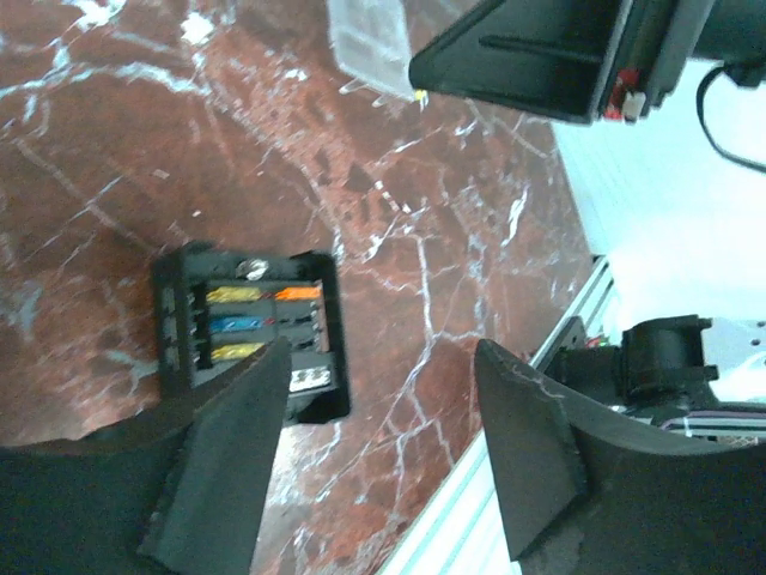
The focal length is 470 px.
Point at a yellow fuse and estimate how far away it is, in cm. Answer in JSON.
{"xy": [228, 294], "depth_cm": 19.9}
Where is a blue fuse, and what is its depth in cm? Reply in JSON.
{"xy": [222, 324], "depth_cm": 19.6}
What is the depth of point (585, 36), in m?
0.177
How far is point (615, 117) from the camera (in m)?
0.184
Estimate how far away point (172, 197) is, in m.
0.220
